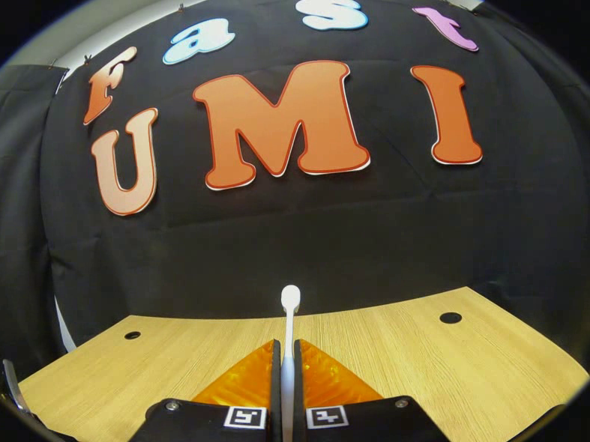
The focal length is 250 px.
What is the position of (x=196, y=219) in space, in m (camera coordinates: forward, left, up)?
(0.524, 0.228, 0.008)

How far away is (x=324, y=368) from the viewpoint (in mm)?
102

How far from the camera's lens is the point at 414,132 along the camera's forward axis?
43.4 cm

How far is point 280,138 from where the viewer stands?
1.514 feet

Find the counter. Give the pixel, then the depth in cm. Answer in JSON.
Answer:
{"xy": [438, 382], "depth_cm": 23.4}

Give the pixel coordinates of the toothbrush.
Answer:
(289, 337)

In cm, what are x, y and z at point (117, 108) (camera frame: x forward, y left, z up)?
(47.0, 49.8, 38.5)

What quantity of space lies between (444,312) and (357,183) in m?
0.393

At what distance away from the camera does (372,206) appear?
0.485m

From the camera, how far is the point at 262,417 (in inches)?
2.17

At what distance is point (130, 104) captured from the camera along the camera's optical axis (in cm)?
46.5

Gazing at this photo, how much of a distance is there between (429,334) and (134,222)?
0.772 meters

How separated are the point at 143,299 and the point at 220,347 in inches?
13.42

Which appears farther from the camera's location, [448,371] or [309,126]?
[309,126]

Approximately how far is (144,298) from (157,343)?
0.660 ft

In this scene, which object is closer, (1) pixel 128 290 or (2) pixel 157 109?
(2) pixel 157 109

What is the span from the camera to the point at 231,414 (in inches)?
2.18

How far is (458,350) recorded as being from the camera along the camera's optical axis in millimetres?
295

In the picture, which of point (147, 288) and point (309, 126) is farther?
point (147, 288)
